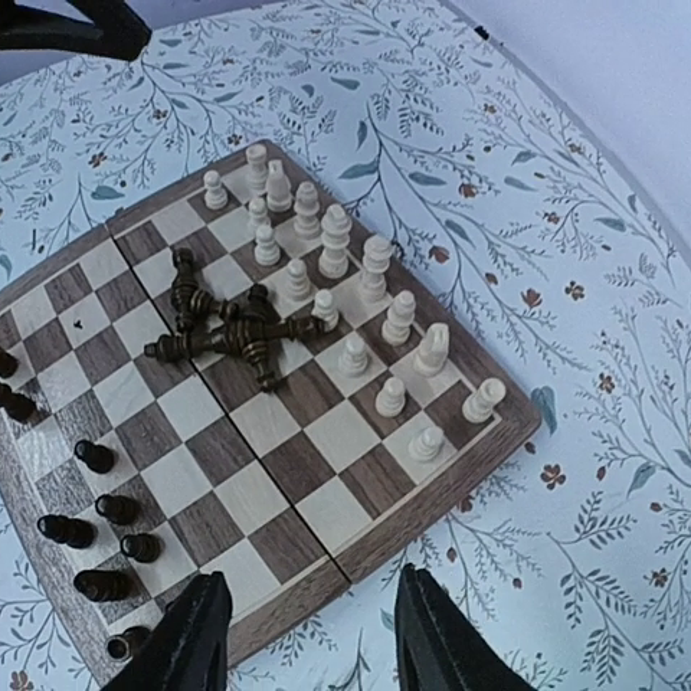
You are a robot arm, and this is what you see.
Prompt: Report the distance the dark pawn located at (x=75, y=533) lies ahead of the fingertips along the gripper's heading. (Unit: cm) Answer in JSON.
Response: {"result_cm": 9.4}

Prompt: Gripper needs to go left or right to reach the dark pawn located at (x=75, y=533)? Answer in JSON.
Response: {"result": "left"}

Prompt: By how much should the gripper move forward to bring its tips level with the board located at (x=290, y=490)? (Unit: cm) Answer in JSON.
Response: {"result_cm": 12.7}

